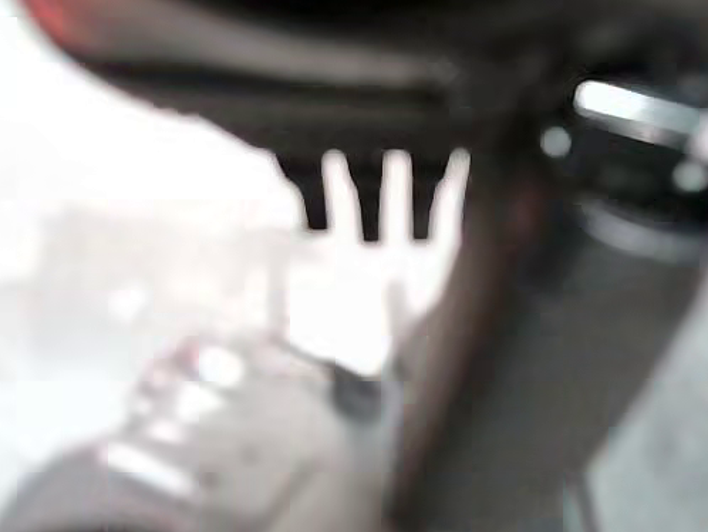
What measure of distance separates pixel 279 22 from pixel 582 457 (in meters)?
0.075

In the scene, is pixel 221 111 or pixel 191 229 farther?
pixel 191 229

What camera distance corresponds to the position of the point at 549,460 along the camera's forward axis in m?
0.067

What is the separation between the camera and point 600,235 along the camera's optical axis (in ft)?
0.141

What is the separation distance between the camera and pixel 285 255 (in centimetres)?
53.4

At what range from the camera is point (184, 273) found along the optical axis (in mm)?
557

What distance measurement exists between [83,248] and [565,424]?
0.626 metres

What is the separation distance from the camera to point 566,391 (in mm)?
57

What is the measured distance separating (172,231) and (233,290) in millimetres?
111

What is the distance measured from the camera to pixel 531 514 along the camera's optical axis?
0.079 m

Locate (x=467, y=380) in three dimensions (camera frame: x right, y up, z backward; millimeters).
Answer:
(17, -18, -64)

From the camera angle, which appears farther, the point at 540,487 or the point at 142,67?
the point at 540,487

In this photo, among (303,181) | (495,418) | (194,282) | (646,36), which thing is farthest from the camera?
(194,282)

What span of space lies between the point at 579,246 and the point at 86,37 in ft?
0.184

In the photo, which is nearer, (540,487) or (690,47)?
(690,47)

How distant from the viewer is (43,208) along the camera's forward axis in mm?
579

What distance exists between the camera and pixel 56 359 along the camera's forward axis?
53.8cm

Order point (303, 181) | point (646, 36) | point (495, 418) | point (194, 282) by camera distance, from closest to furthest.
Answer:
point (646, 36) → point (495, 418) → point (303, 181) → point (194, 282)

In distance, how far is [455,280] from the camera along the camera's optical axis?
66 mm

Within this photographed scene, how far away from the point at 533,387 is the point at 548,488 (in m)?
0.029

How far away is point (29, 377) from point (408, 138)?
612mm

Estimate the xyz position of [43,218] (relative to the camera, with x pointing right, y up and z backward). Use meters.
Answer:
(-0.378, 0.057, -0.577)

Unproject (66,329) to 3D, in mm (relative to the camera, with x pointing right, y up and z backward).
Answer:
(-339, -76, -551)
